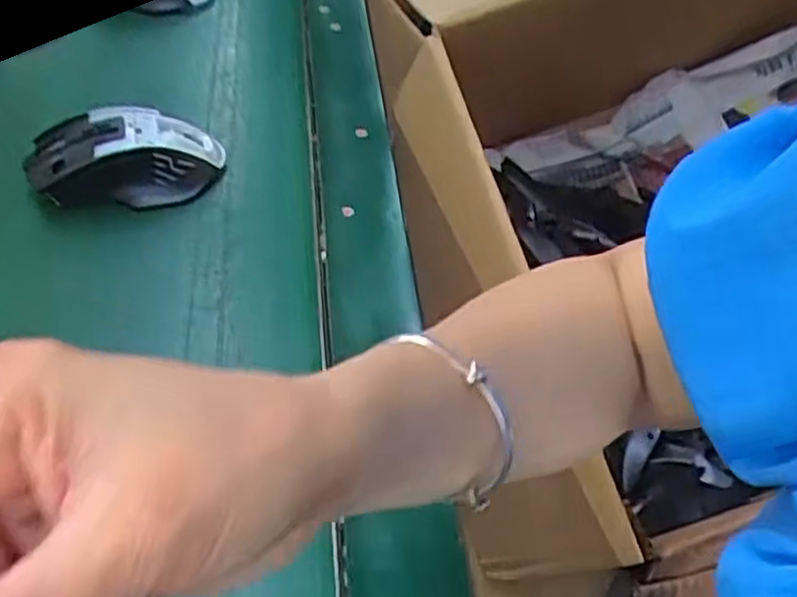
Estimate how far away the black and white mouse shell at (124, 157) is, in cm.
48.5
